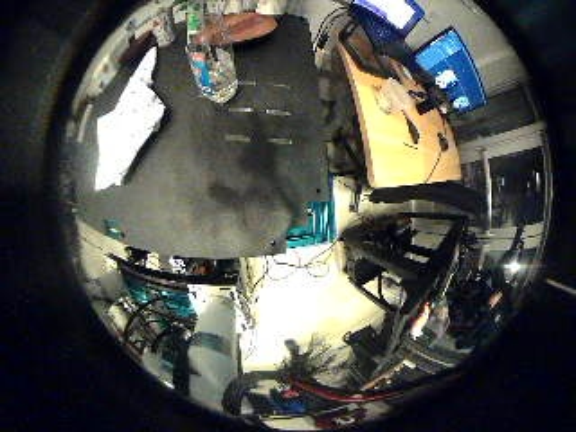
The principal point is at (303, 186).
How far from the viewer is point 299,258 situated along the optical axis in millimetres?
1069

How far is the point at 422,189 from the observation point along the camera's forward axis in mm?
481

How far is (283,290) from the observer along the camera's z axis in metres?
0.99

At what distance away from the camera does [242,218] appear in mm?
214

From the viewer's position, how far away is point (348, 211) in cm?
120.2

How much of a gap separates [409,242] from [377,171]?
150.6 cm

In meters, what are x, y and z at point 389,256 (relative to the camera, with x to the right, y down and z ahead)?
(0.467, 0.418, 0.637)

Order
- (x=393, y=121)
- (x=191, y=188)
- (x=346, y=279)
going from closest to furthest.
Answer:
(x=191, y=188) → (x=393, y=121) → (x=346, y=279)

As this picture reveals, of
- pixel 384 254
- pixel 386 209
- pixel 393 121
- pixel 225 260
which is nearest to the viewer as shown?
pixel 393 121

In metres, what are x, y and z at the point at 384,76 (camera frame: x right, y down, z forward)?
(0.329, -0.458, 0.431)

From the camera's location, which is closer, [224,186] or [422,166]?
[224,186]

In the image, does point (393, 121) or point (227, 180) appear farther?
point (393, 121)

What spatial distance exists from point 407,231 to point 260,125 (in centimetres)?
169.7

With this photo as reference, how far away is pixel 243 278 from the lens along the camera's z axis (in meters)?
0.64

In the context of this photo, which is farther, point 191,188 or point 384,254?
point 384,254

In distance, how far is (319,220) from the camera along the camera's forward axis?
0.915ft

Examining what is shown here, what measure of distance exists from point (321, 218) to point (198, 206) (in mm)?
236

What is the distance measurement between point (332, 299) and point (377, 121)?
1.59 meters

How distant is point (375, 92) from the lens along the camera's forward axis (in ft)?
1.29

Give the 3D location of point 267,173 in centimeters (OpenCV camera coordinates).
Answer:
(-7.2, -1.7, 23.7)

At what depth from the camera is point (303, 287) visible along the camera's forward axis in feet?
3.46

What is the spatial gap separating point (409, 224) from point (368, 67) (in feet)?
4.97

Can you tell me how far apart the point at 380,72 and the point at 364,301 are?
2.12 metres
